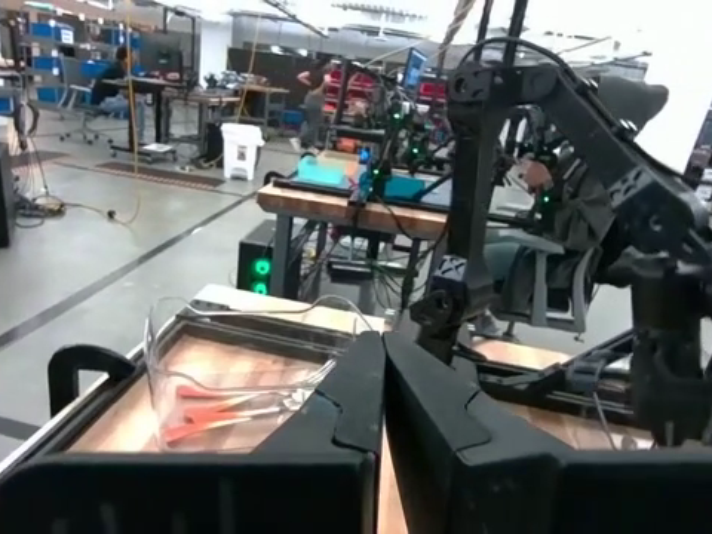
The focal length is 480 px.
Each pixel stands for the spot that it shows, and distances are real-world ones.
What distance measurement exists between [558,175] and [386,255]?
1470 millimetres

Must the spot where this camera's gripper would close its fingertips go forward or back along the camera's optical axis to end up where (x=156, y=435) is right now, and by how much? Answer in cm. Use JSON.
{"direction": "forward", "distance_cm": 39.3}

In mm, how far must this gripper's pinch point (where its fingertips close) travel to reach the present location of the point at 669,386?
464

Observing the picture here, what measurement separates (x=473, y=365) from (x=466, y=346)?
0.141 feet

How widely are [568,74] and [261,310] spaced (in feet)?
1.75

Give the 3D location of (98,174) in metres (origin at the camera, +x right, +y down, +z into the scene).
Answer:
(-2.722, -0.981, 4.969)

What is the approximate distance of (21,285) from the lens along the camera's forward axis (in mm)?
2606

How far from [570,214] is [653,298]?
1.37 meters

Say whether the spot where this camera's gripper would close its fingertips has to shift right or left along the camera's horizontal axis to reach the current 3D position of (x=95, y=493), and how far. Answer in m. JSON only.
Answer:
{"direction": "left", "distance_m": 0.026}

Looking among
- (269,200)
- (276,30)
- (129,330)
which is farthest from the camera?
(276,30)

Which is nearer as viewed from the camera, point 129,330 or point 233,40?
point 129,330

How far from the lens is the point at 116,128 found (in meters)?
5.79

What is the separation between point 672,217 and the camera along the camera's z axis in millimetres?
441

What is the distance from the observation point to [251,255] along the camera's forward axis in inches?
88.88

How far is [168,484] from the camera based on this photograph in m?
0.03

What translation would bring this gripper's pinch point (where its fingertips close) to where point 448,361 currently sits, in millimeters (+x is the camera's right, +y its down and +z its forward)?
(122, 111, 560)

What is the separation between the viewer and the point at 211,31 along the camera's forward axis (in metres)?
5.08

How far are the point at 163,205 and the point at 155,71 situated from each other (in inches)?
68.03

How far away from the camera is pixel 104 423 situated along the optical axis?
50.5 cm

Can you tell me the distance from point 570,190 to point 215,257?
246.3 centimetres

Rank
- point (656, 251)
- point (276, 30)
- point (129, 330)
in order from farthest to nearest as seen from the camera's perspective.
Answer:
point (276, 30) → point (129, 330) → point (656, 251)

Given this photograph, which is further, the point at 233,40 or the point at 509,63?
the point at 233,40

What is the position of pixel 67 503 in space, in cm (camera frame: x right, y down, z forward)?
(-2.2, 1.8, 3.5)

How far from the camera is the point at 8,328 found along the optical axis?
2.20 m

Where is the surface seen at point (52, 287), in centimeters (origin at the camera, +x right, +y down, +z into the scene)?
(-172.0, 11.3, 264.6)

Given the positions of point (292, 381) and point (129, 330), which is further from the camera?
point (129, 330)

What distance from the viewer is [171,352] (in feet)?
2.15
